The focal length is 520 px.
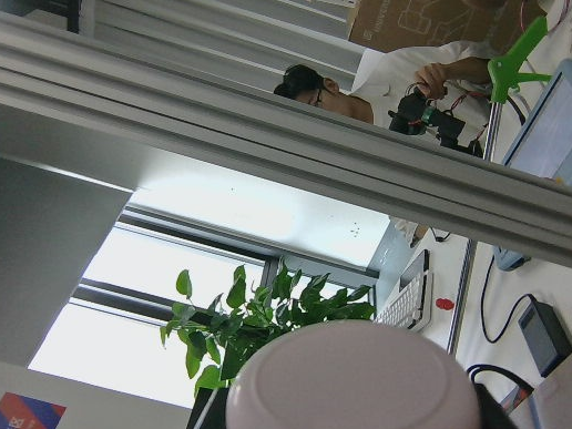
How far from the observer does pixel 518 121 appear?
0.959m

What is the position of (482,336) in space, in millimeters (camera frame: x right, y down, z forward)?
(346, 215, 889)

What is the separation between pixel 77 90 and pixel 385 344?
1.126 feet

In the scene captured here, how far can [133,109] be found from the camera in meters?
0.396

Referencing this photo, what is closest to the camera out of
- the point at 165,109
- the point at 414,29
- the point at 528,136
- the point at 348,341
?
the point at 348,341

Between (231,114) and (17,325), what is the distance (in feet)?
9.886

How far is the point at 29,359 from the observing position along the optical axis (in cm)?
279.3

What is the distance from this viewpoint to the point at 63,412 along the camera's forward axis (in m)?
2.555

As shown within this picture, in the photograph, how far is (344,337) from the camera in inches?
5.32

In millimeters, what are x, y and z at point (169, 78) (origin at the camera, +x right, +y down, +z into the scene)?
(-86, -100, 386)

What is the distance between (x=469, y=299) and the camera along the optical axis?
38.44 inches

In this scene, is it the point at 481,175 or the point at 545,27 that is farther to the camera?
the point at 545,27

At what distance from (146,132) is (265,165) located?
0.095 meters

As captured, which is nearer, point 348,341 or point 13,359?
point 348,341

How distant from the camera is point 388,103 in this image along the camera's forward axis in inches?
57.50

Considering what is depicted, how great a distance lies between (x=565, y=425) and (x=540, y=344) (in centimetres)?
17.1

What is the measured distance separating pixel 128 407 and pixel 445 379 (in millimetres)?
2841

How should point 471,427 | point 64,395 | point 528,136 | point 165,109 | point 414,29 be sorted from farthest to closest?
point 64,395 > point 414,29 > point 528,136 > point 165,109 > point 471,427

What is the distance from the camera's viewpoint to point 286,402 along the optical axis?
113 millimetres

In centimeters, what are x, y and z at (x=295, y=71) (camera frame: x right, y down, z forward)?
(2.8, -42.6, 154.2)

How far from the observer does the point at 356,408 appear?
110 millimetres

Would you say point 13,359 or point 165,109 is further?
point 13,359
